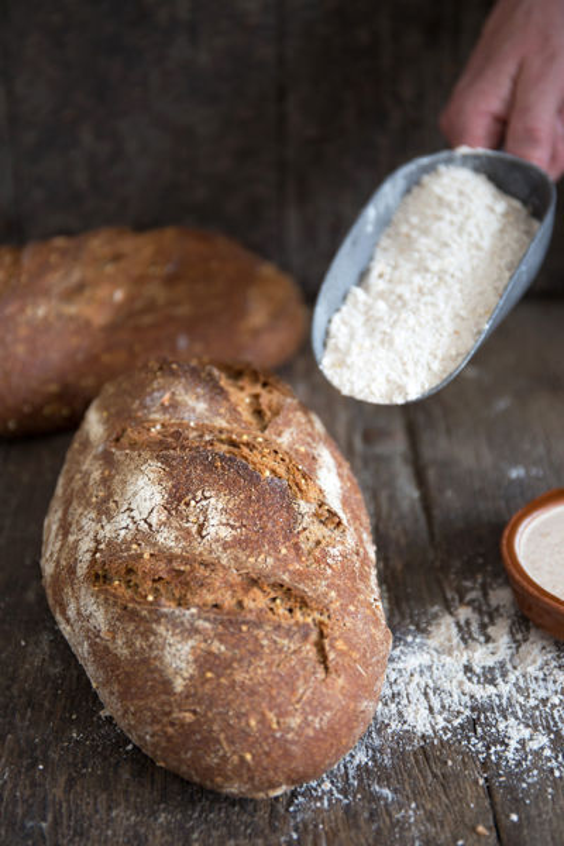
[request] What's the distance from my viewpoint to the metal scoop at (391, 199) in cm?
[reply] 69.0
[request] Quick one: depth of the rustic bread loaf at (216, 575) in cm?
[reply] 54.6
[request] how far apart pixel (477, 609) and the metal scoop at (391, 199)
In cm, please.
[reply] 22.5
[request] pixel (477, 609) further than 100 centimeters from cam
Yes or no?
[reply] no
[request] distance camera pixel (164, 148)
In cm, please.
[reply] 83.9
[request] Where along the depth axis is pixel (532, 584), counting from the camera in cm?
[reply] 59.3
